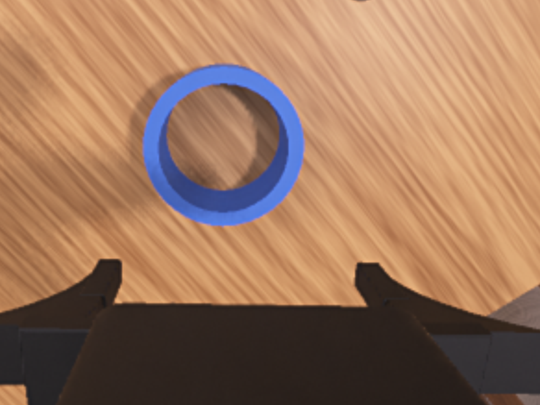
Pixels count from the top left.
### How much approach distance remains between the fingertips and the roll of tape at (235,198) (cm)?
16.3 centimeters

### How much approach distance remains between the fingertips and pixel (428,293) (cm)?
18.6 centimeters

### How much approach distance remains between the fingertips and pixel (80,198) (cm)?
18.9 centimeters

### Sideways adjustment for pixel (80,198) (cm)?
left: 10.1 centimeters

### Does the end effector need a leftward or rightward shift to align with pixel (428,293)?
right

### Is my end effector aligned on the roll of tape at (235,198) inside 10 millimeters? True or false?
false

